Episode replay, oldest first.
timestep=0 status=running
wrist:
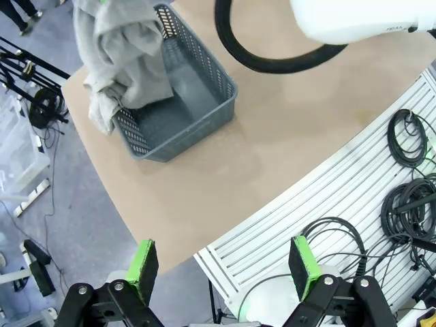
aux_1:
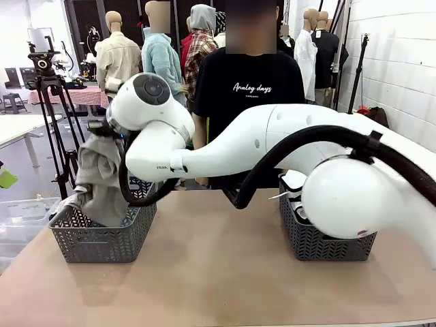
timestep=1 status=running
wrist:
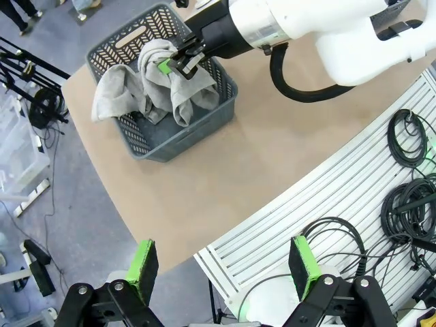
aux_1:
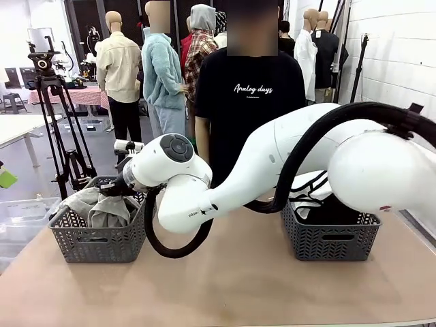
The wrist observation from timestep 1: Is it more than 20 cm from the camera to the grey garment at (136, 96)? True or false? true
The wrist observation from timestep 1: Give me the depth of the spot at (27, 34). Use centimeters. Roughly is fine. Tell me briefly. About 183 cm from the camera.
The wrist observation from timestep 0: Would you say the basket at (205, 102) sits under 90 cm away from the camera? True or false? true
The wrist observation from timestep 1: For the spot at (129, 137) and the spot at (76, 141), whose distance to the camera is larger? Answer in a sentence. It would be the spot at (76, 141).
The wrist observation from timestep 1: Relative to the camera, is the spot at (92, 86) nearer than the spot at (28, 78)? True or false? true
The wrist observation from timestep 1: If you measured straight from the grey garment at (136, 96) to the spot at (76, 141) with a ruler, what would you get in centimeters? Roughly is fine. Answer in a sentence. My estimate is 135 cm.
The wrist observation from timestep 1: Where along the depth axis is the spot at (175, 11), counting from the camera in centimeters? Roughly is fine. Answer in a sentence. It's 45 cm away.
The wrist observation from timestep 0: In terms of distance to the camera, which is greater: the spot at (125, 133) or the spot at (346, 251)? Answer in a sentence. The spot at (346, 251) is farther.
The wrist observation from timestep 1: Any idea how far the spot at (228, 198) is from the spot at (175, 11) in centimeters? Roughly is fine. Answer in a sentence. I'd say 42 cm.
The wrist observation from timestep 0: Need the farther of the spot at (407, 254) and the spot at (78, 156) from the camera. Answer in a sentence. The spot at (78, 156) is further away.
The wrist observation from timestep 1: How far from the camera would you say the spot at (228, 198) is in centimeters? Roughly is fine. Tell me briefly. Looks like 51 cm.
